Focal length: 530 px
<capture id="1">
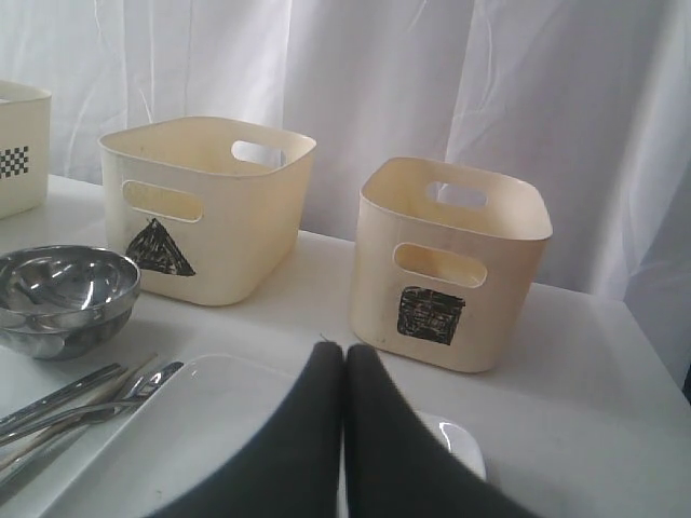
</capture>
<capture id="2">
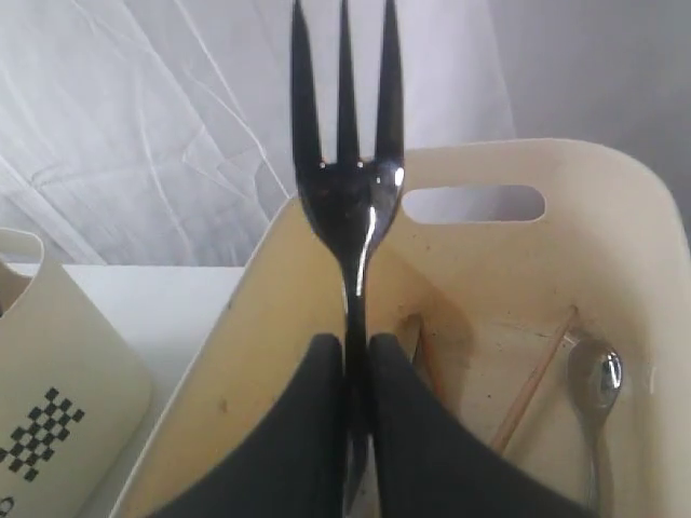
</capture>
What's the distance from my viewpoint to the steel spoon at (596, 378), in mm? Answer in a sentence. The picture puts the steel spoon at (596, 378) at a depth of 307mm.
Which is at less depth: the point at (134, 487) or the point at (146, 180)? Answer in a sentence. Between the point at (146, 180) and the point at (134, 487), the nearer to the camera turns out to be the point at (134, 487).
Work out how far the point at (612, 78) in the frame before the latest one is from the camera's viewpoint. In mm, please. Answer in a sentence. The depth at the point at (612, 78) in the frame before the latest one is 701mm.
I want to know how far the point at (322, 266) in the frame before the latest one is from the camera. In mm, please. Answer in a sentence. The distance between the lens and the point at (322, 266) in the frame before the latest one is 680mm.
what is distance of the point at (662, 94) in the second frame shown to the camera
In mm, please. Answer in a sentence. The point at (662, 94) in the second frame shown has a depth from the camera of 337mm.
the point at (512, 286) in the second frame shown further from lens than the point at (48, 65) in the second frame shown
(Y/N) N
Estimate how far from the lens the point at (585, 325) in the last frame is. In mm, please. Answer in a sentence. The range from the camera to the point at (585, 325) in the last frame is 328mm.
